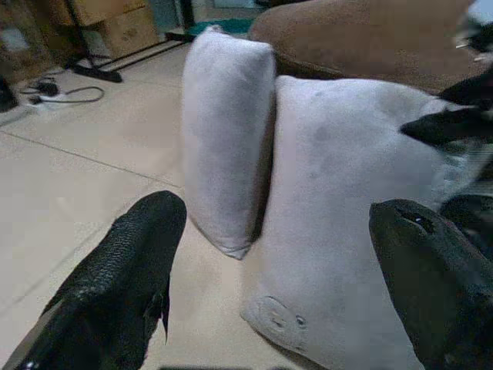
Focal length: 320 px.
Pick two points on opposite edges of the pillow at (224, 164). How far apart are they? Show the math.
True span ≈ 41.6 cm
Opposite edges: (221, 250), (230, 36)
Apparent span = √((230 - 221)² + (250 - 36)²) = 214 px
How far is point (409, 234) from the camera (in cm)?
8.0
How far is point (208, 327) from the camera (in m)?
0.55
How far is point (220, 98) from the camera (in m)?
0.52
